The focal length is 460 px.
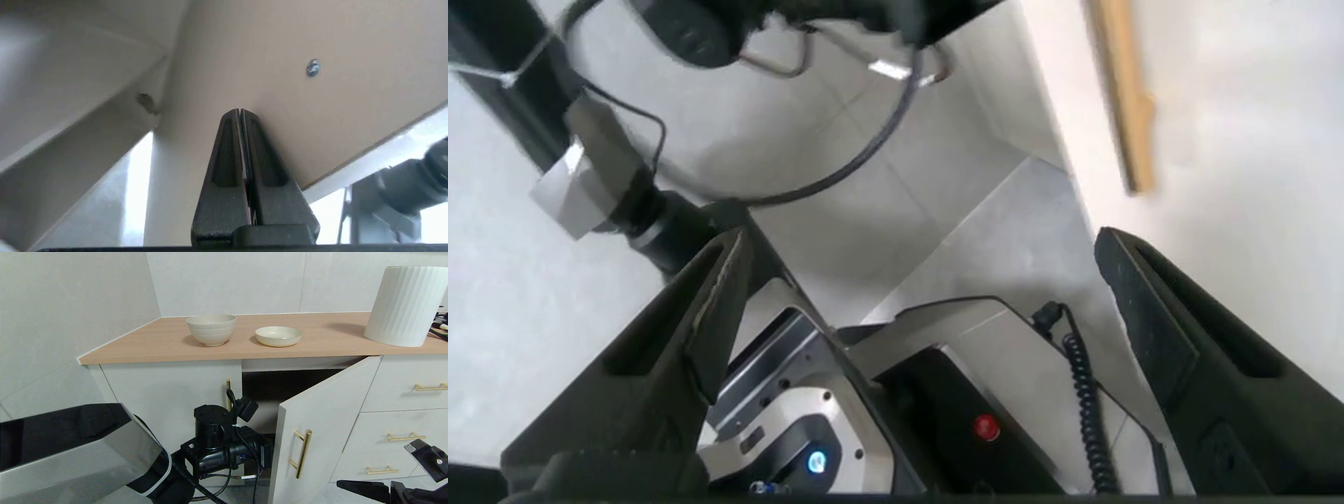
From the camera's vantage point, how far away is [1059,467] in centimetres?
58.2

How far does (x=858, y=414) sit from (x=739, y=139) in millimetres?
451

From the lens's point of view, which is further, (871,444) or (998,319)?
(998,319)

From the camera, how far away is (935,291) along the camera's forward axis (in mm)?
945

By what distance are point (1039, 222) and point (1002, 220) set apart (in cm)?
7.9

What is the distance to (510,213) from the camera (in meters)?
0.613

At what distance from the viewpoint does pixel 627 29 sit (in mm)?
548

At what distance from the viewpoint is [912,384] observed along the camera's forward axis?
0.653 m

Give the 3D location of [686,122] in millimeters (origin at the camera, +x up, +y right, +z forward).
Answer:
(180, -288, 636)

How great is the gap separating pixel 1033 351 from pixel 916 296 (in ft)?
1.194

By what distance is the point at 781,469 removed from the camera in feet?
1.409

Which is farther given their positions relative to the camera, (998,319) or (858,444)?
(998,319)

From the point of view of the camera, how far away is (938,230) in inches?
38.33

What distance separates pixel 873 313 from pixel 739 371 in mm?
561

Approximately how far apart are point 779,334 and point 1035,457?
36.6 cm

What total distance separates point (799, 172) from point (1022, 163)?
48.3 cm

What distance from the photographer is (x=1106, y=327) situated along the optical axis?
0.733 meters

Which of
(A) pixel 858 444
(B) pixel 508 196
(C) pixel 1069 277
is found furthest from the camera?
(C) pixel 1069 277

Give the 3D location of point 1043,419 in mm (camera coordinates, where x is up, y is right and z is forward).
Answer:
(-224, 200, 610)

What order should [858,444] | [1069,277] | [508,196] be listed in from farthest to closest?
[1069,277], [508,196], [858,444]

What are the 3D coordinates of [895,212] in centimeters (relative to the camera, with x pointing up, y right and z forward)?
(7.7, 0.3, 89.9)

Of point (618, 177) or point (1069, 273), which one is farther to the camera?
point (1069, 273)

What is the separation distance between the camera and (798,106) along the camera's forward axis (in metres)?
0.696
